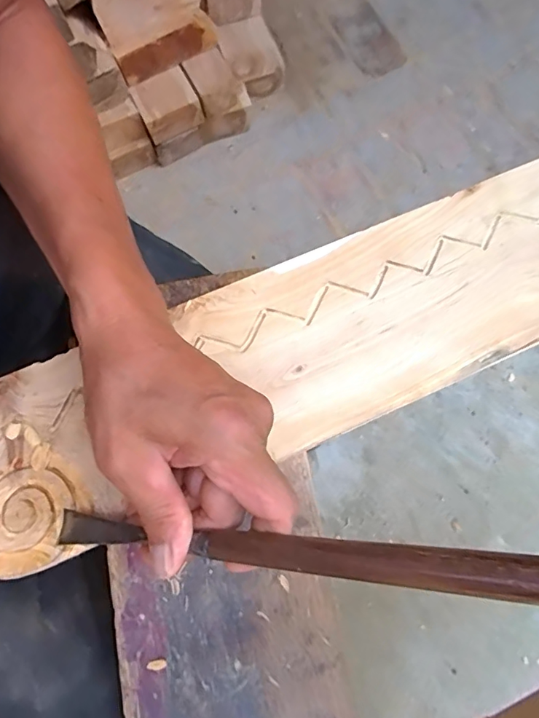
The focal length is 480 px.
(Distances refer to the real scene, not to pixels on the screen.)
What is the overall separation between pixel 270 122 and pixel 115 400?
966 millimetres

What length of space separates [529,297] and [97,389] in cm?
27.0

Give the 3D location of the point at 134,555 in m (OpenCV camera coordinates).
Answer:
(-0.093, 0.135, 0.329)

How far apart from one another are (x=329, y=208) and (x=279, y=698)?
2.905 ft

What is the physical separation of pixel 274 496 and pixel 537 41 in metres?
1.281

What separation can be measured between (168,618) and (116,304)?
0.215m

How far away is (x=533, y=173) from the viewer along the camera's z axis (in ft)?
1.113

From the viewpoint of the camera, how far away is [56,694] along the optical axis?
0.317 meters

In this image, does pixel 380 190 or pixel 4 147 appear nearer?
pixel 4 147

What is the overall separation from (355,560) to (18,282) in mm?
323

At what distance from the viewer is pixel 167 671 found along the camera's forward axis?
314 millimetres

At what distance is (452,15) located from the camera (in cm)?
110.3

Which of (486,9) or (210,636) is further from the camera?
(486,9)

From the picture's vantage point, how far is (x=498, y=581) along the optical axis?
0.609ft

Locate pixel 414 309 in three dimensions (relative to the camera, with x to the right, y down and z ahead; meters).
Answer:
(0.094, -0.032, 0.311)

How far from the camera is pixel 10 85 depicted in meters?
0.278

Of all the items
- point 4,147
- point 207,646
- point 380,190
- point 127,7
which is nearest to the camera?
point 4,147

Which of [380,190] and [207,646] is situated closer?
[207,646]

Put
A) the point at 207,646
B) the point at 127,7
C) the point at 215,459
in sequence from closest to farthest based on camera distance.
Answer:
the point at 215,459 < the point at 207,646 < the point at 127,7

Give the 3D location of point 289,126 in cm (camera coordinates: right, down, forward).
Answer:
(4.3, -50.0, 102.9)

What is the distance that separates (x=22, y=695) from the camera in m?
0.317

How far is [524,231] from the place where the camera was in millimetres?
323

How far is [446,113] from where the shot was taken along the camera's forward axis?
103.0 centimetres
